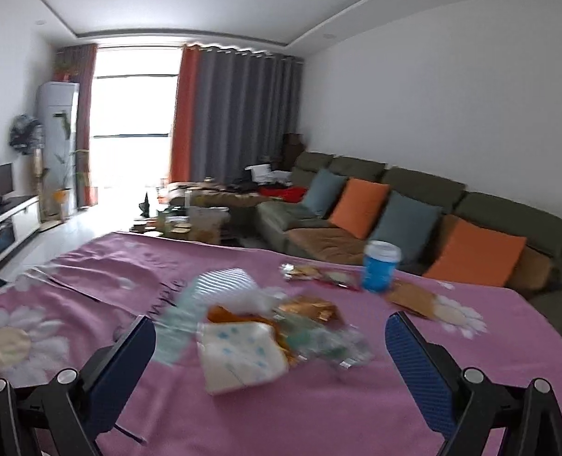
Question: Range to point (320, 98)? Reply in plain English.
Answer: Close to 3.41 meters.

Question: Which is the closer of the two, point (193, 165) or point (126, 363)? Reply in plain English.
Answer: Point (126, 363) is the nearer one.

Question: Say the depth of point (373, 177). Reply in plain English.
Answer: Maybe 2.17 meters.

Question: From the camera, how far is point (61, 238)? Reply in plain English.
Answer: It's 2.27 meters away.

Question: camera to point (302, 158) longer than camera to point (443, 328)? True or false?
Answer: true

